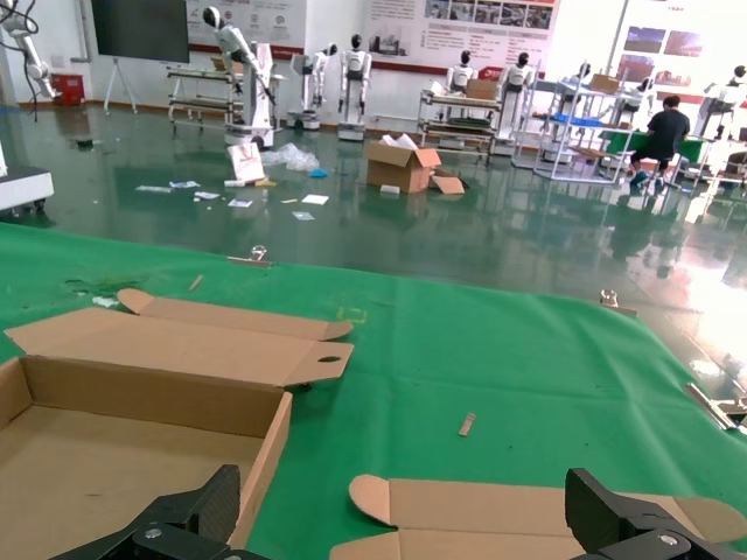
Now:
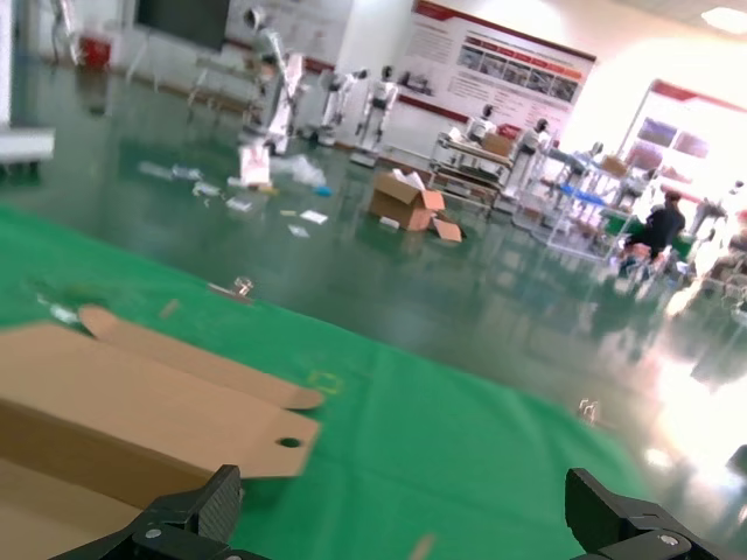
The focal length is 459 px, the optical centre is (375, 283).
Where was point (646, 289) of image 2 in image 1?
[661, 203]
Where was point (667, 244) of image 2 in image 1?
[674, 152]
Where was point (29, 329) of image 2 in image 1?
[78, 312]
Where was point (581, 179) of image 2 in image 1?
[574, 105]
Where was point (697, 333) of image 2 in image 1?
[722, 235]
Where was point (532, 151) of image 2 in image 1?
[519, 87]
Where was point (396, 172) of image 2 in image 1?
[385, 138]
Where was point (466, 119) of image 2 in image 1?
[445, 71]
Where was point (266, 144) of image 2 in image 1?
[254, 140]
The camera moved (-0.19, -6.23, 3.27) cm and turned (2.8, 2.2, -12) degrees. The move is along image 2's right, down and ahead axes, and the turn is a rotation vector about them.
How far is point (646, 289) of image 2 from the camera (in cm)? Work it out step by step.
Match in image 1: (661, 203)
Lens distortion: small
Corrected for the turn = (661, 203) rotated by (-2.8, -2.2, 12) degrees = (644, 285)
Disparity in y = 285 − 289 = -4 px, too small to triangulate
Depth by eye ≈ 507.8 cm
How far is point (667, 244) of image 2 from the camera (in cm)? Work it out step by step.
Match in image 1: (674, 152)
Lens distortion: small
Corrected for the turn = (674, 152) rotated by (-2.8, -2.2, 12) degrees = (665, 239)
Disparity in y = 239 − 244 = -5 px, too small to triangulate
Depth by eye ≈ 520.5 cm
